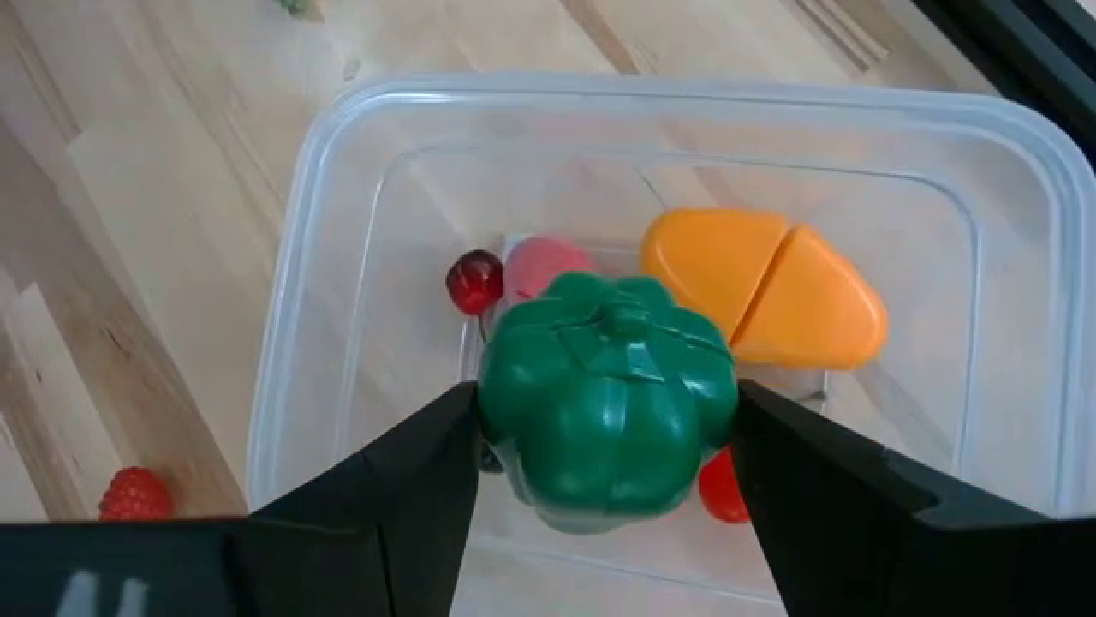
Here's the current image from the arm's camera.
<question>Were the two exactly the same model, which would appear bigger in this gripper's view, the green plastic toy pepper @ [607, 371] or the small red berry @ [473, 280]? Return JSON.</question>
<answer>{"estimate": "the green plastic toy pepper"}</answer>
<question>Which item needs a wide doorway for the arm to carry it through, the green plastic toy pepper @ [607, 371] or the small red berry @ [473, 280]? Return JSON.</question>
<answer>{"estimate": "the green plastic toy pepper"}</answer>
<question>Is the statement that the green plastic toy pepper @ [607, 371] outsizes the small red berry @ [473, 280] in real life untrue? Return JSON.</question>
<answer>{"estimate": "no"}</answer>
